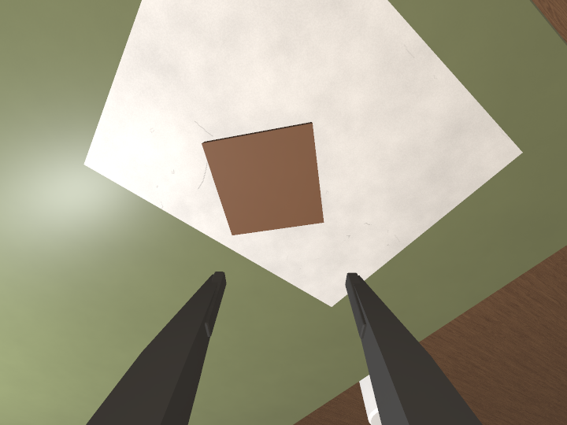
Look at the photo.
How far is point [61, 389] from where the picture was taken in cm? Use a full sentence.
Point [61, 389] appears at a camera distance of 36.0 cm.
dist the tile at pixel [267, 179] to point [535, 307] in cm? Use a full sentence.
Point [535, 307] lies at a distance from the tile at pixel [267, 179] of about 173.4 cm.
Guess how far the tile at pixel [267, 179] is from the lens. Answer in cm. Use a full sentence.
Relative to the camera, the tile at pixel [267, 179] sits at a depth of 18.9 cm.
